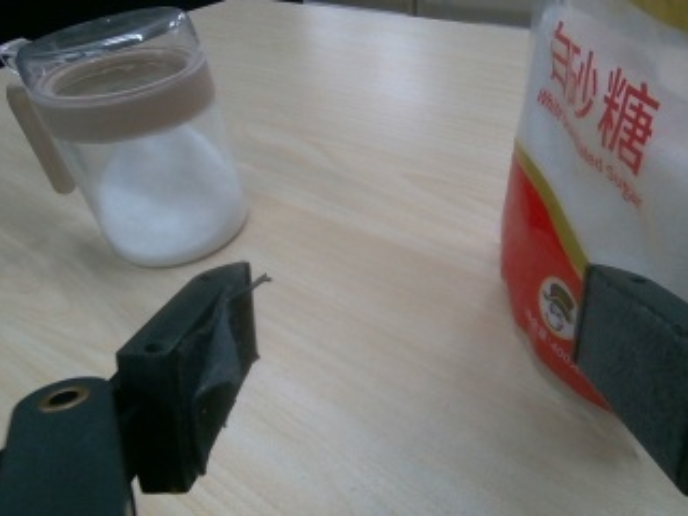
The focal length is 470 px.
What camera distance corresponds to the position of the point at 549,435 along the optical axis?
0.161 meters

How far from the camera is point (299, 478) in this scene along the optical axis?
16.0cm

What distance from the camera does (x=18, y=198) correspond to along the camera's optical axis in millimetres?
329

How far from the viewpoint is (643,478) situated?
146mm

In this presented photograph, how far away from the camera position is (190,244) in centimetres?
24.8

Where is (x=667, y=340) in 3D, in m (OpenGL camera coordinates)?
(0.050, -0.013, -0.068)

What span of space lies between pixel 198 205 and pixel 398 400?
0.139 m

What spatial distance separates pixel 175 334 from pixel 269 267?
0.175 meters

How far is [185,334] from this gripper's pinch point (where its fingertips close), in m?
0.056

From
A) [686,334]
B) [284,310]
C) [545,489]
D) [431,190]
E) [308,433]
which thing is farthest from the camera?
[431,190]

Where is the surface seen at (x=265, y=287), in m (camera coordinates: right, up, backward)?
(-0.039, -0.015, -0.237)

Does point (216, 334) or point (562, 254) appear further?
point (562, 254)

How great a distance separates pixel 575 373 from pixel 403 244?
0.114 m

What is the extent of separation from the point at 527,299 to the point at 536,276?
14 millimetres

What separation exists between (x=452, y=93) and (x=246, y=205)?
22.3 centimetres

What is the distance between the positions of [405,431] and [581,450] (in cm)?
6.1

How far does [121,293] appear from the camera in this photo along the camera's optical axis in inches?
9.62

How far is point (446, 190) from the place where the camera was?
0.287m

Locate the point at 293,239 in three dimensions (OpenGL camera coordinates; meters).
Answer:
(-0.028, 0.010, -0.264)

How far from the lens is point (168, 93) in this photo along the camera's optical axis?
20.4 centimetres

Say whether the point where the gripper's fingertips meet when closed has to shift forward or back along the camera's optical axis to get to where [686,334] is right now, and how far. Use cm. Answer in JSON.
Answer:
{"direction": "back", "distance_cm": 4.6}

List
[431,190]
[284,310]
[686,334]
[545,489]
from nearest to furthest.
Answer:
[686,334]
[545,489]
[284,310]
[431,190]

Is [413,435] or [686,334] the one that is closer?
[686,334]

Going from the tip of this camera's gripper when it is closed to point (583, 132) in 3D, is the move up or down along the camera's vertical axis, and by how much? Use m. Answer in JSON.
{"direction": "up", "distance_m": 0.043}

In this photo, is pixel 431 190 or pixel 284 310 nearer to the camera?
pixel 284 310

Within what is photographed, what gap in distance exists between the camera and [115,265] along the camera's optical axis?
0.263 m

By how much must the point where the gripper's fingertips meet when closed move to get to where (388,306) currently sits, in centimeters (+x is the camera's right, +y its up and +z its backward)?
(0.5, -1.6, -10.6)
